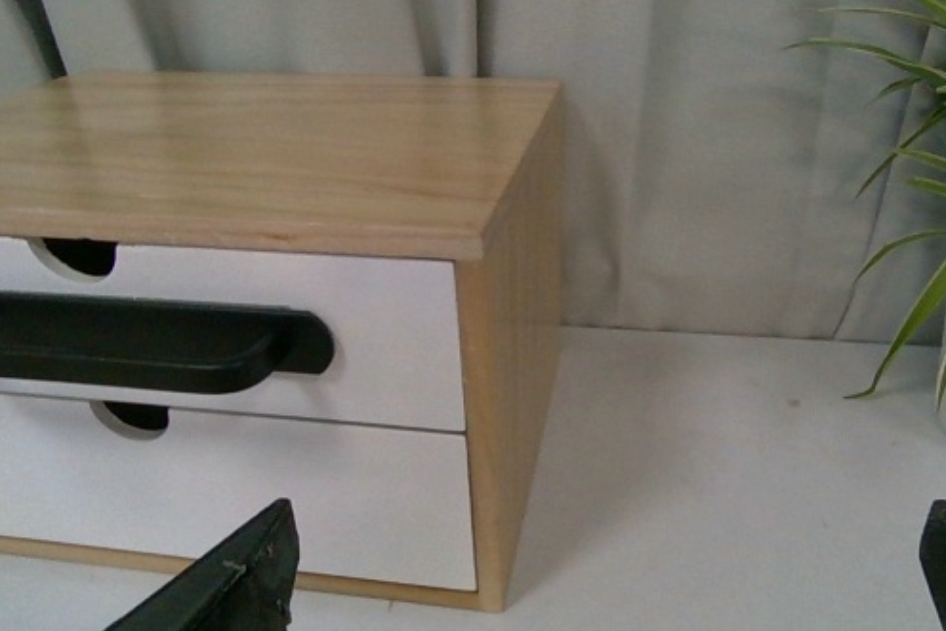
how much further does the gripper need to advance to be level with the handle near (115, 346)
18.4 centimeters

Does the end effector need a leftward or rightward shift to align with the handle near (115, 346)?
left

